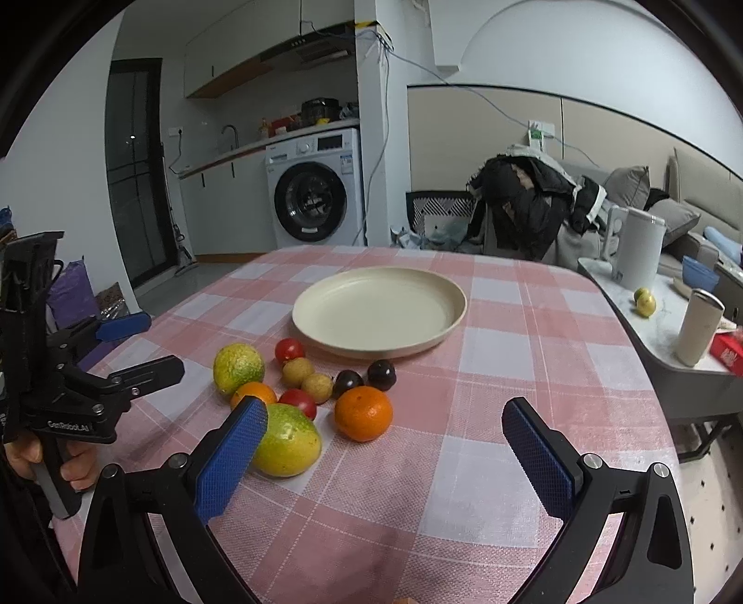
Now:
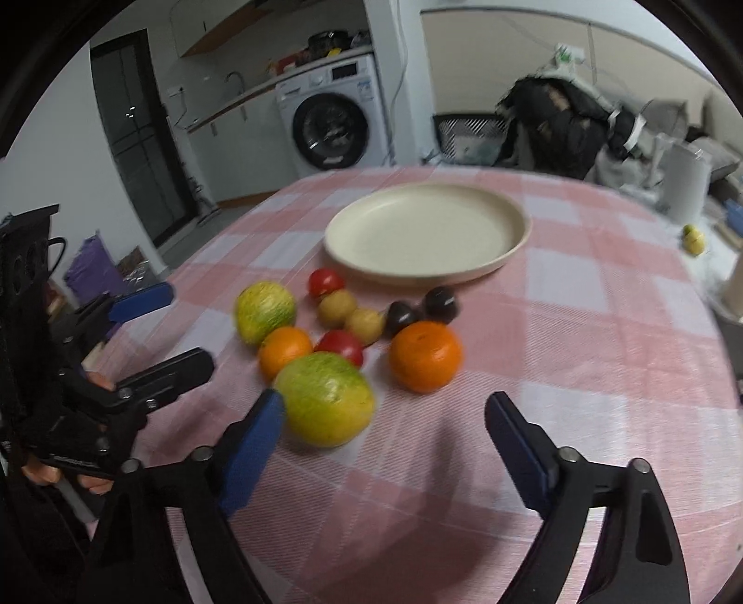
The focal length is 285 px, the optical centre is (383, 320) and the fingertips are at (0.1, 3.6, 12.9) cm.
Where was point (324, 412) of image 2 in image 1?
[280, 447]
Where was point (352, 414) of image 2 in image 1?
[302, 451]
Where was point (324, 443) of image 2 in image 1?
[279, 473]
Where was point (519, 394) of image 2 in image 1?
[441, 445]
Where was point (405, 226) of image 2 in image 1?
[362, 306]
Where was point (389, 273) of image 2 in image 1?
[342, 347]
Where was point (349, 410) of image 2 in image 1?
[300, 447]
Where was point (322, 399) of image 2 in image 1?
[279, 437]
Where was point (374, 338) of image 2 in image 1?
[325, 398]
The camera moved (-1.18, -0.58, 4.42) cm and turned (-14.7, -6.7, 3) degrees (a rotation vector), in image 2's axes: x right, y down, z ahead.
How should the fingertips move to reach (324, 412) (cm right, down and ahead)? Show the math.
Same point in image 1: (280, 447)
Lens distortion: too large to triangulate
Depth by eye: about 11.9 cm
Right of the camera: about -2.6 cm
Down from the camera: about 4.1 cm
Offset = (right, down, depth) - fingertips = (-2.6, 4.1, 11.9) - (0.1, 3.6, 12.9) = (-2.7, 0.5, -1.0) cm
Between the fingers? maybe
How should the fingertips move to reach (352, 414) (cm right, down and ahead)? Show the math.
Same point in image 1: (302, 451)
Lens distortion: too large to triangulate
Depth by eye: about 12.3 cm
Right of the camera: about -1.4 cm
Down from the camera: about 4.2 cm
Offset = (right, down, depth) - fingertips = (-1.4, 4.2, 12.3) - (0.1, 3.6, 12.9) = (-1.5, 0.6, -0.6) cm
Between the fingers? yes
